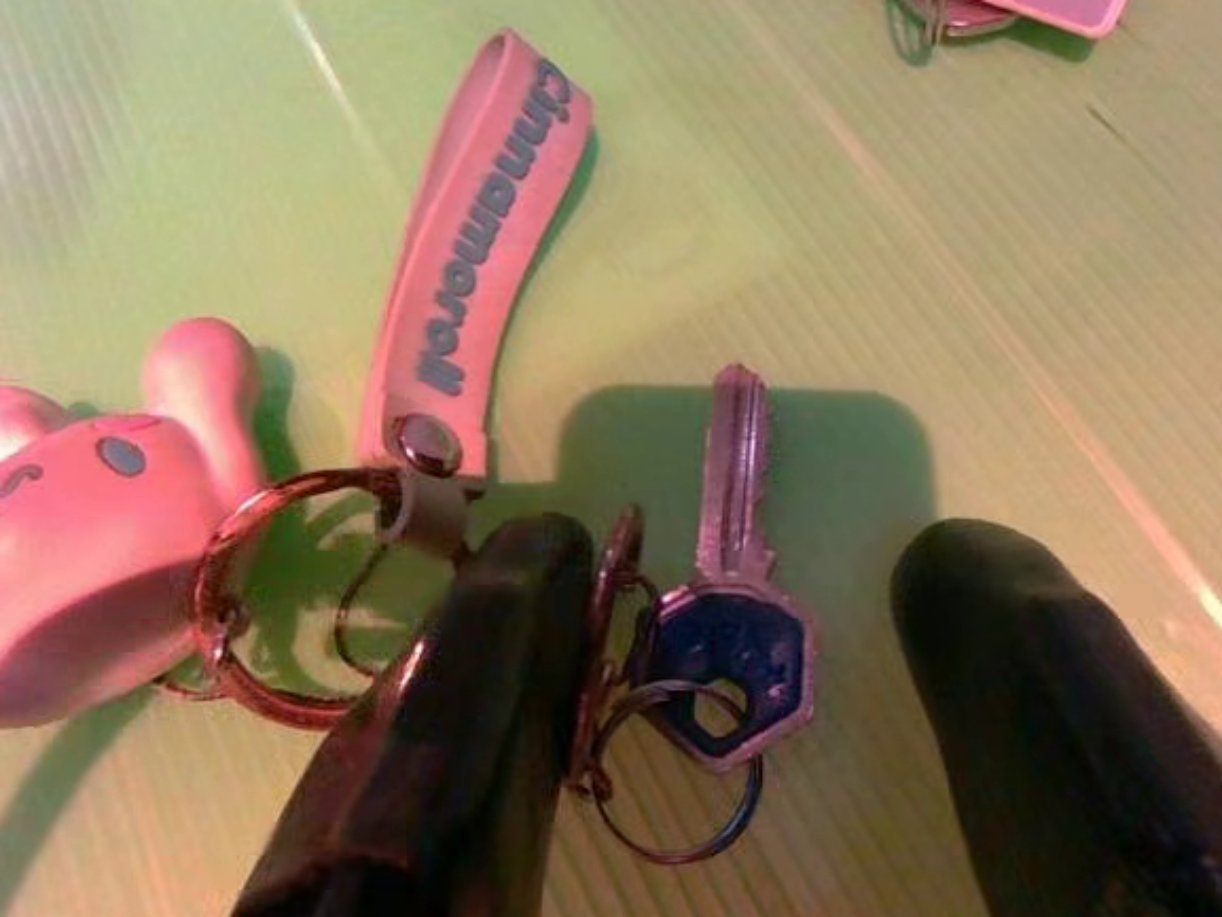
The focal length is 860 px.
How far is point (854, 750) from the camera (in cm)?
10.1
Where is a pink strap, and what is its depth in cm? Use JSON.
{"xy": [464, 250], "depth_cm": 11.9}
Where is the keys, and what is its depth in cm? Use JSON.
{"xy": [731, 610], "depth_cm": 10.2}
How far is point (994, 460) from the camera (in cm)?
11.6
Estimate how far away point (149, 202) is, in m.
0.14
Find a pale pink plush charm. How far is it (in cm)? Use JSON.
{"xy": [104, 517], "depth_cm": 9.5}
